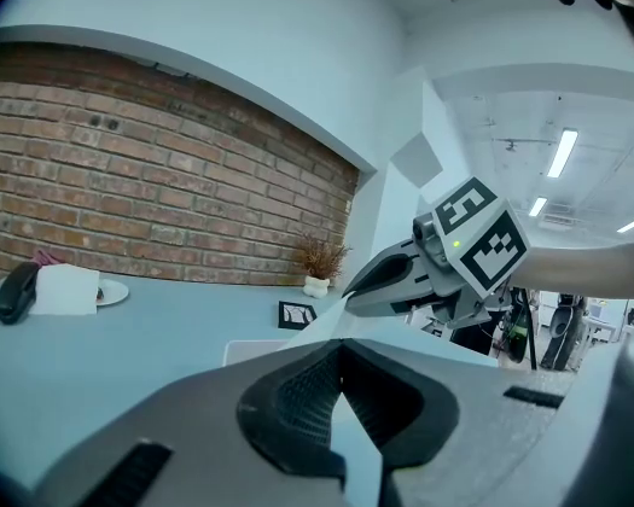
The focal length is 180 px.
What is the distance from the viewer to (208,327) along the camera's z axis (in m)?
0.361

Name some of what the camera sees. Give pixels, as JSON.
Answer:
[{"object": "tissue", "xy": [318, 319]}]

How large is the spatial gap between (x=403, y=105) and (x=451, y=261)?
43.99 inches

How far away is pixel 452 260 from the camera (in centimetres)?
11.2

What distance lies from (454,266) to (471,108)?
3.033 metres

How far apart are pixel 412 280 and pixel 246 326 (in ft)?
1.283

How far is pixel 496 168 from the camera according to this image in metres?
2.298

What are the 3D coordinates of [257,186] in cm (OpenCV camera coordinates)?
(-23.1, -25.6, 67.1)

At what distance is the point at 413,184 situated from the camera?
101.2 cm

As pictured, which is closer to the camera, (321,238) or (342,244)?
(321,238)

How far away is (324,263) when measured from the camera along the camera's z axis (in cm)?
71.2

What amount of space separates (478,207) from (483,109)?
3010 millimetres

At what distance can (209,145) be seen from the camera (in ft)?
1.750

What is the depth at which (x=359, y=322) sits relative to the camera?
0.213 meters

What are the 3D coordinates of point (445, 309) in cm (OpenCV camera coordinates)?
(13.7, 6.2, 16.5)

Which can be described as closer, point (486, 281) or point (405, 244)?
point (486, 281)

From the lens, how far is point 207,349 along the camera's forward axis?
292mm

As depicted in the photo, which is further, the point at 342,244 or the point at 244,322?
the point at 342,244
